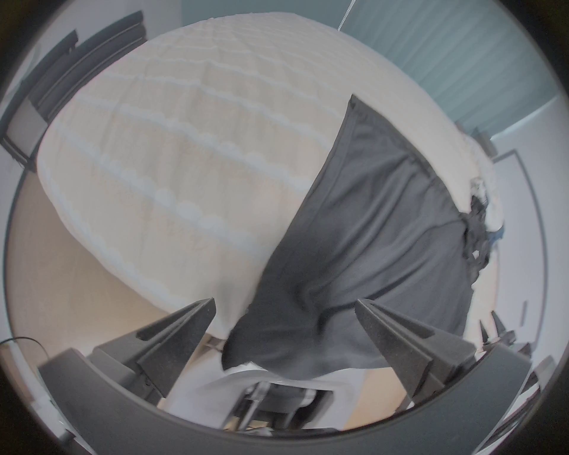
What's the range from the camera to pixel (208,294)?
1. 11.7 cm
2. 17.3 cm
1. 11.7 cm
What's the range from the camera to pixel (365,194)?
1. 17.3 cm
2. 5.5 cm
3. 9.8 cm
1. 17.3 cm
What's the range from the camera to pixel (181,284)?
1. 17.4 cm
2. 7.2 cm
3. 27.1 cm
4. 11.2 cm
4. 11.2 cm
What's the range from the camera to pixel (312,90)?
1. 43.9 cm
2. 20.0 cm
2. 20.0 cm
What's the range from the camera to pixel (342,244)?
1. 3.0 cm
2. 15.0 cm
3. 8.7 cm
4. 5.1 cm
2. 15.0 cm
